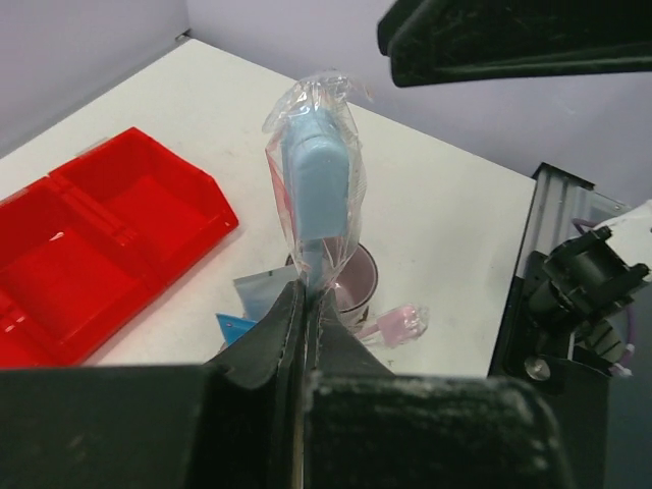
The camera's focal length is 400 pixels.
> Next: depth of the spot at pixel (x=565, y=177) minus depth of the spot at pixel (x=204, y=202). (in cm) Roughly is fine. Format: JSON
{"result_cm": 18}
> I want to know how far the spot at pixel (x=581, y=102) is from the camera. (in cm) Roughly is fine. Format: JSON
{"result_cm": 59}
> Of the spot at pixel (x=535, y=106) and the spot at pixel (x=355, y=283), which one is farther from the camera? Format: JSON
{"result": "spot at pixel (x=535, y=106)"}
